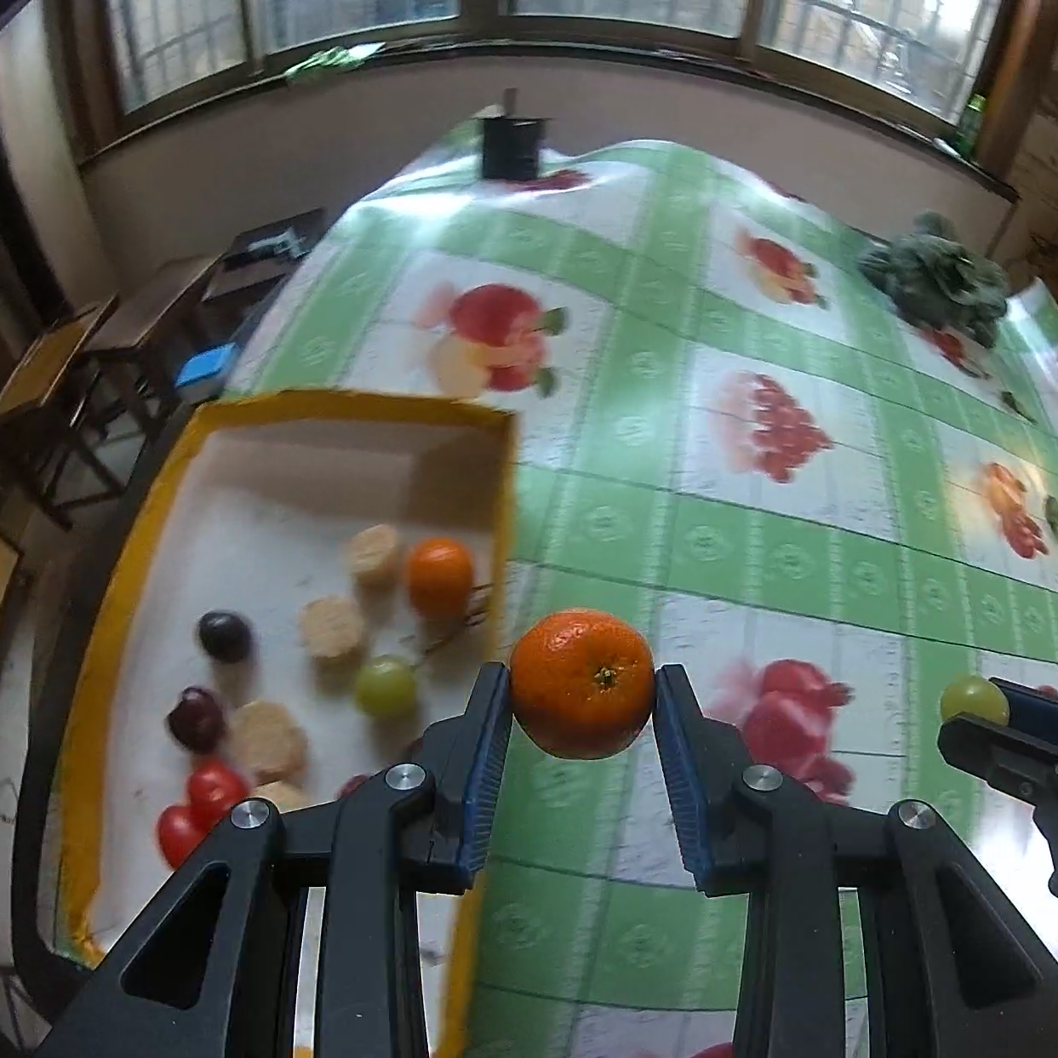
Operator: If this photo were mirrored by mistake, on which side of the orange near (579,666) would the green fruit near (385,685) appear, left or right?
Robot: right
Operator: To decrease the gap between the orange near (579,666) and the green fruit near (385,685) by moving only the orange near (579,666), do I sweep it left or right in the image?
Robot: left
